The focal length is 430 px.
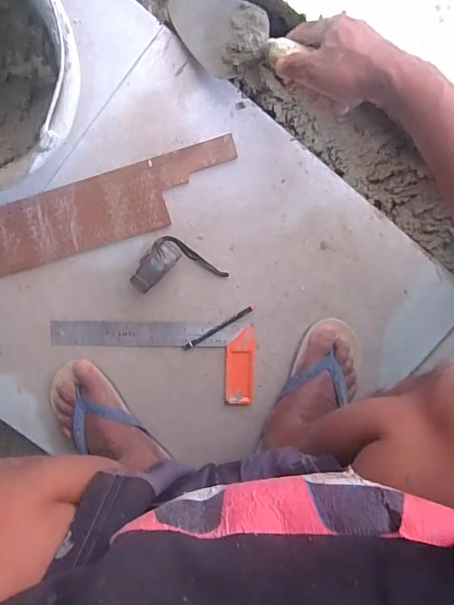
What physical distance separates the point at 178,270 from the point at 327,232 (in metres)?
0.223

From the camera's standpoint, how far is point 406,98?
0.392 metres

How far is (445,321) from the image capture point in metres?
0.693

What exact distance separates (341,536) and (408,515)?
34mm

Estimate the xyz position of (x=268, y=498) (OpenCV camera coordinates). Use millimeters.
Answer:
(21, 109, 243)

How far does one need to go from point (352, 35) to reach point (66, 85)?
28.3 centimetres

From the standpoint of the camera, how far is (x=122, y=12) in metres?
0.561

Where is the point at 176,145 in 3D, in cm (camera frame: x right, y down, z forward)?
(-7.5, -22.1, 59.4)

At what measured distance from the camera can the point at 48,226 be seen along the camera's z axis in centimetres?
57.9

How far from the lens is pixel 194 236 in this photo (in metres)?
0.618

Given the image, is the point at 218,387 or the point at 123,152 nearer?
the point at 123,152

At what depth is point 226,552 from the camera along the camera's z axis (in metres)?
0.222

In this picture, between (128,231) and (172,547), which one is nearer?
(172,547)

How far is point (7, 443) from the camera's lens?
66.4cm

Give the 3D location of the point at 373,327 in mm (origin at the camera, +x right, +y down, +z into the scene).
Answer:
(212, 38, 672)

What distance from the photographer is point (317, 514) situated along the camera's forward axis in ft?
0.763

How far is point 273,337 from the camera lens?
65.8 cm

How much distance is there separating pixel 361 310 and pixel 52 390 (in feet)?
1.567

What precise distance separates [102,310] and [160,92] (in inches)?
12.58

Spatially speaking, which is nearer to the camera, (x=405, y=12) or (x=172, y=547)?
(x=172, y=547)

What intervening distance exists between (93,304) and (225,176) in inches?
10.58
